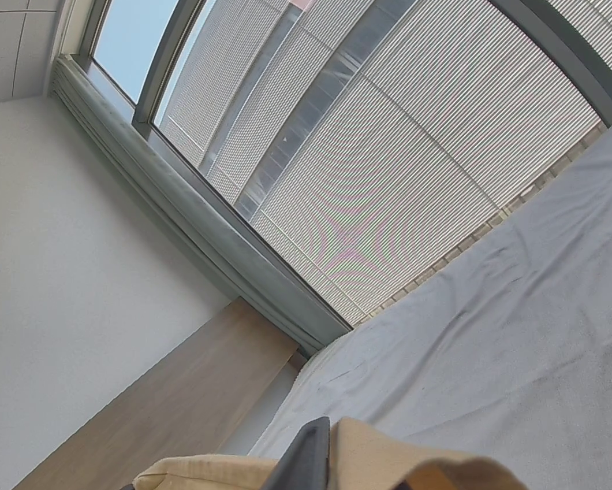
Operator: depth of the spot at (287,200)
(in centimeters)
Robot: ~136.3 centimeters
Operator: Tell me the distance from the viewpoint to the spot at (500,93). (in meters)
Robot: ~0.825 meters
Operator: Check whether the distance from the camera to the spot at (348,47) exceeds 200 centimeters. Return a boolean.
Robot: false
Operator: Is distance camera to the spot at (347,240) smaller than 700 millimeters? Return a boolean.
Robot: false
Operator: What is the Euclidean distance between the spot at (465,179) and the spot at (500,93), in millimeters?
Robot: ~327 millimeters
